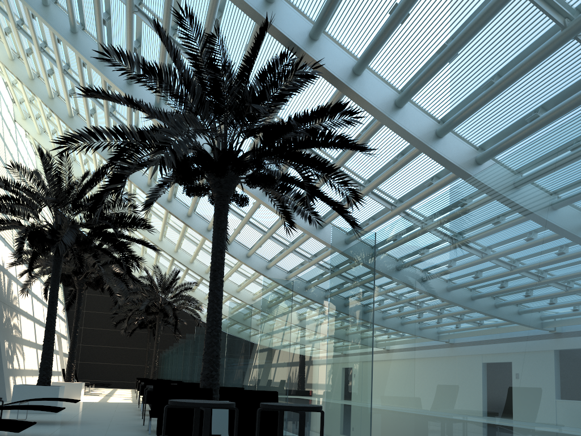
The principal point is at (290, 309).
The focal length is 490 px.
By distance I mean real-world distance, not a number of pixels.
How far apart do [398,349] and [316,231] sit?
10640mm

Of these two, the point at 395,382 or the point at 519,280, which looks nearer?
the point at 519,280

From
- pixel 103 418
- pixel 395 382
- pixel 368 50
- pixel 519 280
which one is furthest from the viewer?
pixel 103 418

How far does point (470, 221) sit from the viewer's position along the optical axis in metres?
3.79

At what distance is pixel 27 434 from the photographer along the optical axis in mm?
7867

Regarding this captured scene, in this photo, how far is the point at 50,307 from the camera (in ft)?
41.3

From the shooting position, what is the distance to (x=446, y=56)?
7.62m

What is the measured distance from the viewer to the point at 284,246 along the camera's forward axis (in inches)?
706

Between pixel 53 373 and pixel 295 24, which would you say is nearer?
pixel 295 24

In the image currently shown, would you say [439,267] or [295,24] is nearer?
[439,267]

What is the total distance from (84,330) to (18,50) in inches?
827

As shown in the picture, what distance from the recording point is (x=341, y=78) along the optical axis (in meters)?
8.75

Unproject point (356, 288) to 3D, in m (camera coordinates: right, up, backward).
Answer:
(0.68, 0.22, -5.17)

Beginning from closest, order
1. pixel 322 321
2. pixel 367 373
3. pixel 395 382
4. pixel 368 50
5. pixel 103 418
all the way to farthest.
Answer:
pixel 395 382 → pixel 367 373 → pixel 322 321 → pixel 368 50 → pixel 103 418

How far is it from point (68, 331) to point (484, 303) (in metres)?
35.8

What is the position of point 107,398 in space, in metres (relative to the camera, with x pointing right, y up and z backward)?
(-7.54, -3.65, -20.38)

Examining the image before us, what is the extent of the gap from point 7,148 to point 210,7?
15900 millimetres

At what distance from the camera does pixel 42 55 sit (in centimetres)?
1640

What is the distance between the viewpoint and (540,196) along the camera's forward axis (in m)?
3.14

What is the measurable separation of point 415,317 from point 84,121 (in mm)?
18961

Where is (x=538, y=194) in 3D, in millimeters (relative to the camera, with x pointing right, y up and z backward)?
(1583, 737, -3154)

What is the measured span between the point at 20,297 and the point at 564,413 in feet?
68.8

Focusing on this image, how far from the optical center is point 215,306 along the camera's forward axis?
8.05 m
